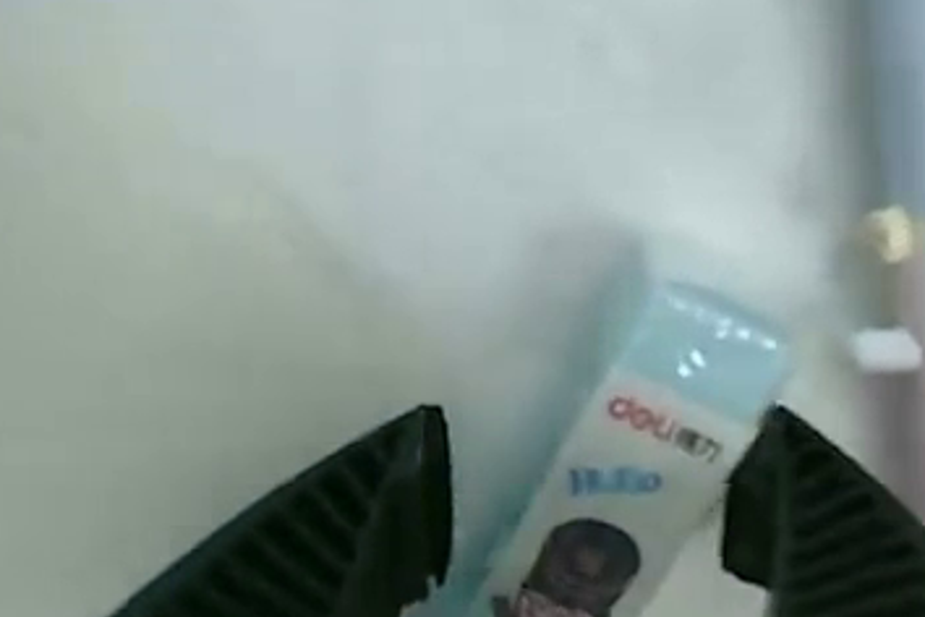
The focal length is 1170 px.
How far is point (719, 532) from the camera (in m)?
0.14
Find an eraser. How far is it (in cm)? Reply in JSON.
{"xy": [651, 450], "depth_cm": 12.4}
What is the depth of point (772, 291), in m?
0.13
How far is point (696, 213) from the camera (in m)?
0.13
